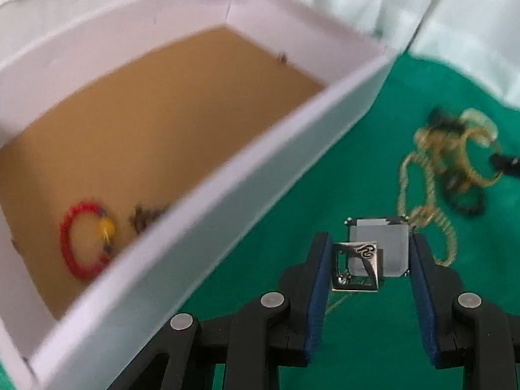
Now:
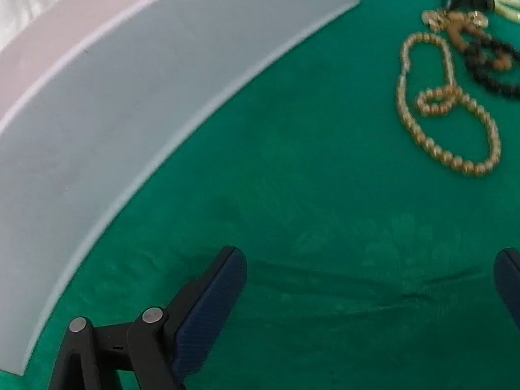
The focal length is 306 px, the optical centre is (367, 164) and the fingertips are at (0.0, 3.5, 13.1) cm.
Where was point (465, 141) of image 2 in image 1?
[434, 247]
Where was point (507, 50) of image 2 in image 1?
[469, 177]
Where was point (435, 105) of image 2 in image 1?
[419, 220]
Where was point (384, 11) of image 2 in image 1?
[386, 119]
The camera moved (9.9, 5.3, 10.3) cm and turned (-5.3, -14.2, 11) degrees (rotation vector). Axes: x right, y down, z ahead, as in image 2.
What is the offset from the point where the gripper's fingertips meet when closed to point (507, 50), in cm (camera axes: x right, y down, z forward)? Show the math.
Same point in image 1: (469, 177)
Lens distortion: too large to triangulate
Estimated depth ≈ 25.1 cm
Right of the camera ≈ 13.1 cm
Down from the camera ≈ -10.7 cm
Offset = (right, down, depth) − fingertips = (13.1, -10.7, 25.1) − (0.0, 3.5, 13.1) = (13.1, -14.2, 12.0) cm
Would the fingertips close on that exact spot? no
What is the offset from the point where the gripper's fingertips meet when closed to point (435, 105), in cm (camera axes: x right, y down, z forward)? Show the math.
Same point in image 1: (419, 220)
Lens distortion: small
Corrected for the turn = (419, 220) rotated by (5.3, 14.2, -11) degrees = (509, 175)
Disparity in x = 509 − 435 = 74 px
Pixels from centre = 509 − 367 = 142 px
Depth = (focal length × move right − pixels from centre × move ahead) ÷ disparity = (306 × 9.9 − 142 × 10.3) ÷ 74 = (3029.4 − 1462.6) ÷ 74 = 1566.8 ÷ 74 = 21.2 cm
Right of the camera = (x − centre x) × depth ÷ focal length = (435 − 367) × 21.2 ÷ 306 = 4.7 cm
Down from the camera = (y − centre y) × depth ÷ focal length = (105 − 164) × 21.2 ÷ 306 = -4.1 cm
Offset = (right, down, depth) − fingertips = (4.7, -4.1, 21.2) − (0.0, 3.5, 13.1) = (4.7, -7.6, 8.1) cm
Would the fingertips close on that exact spot? no
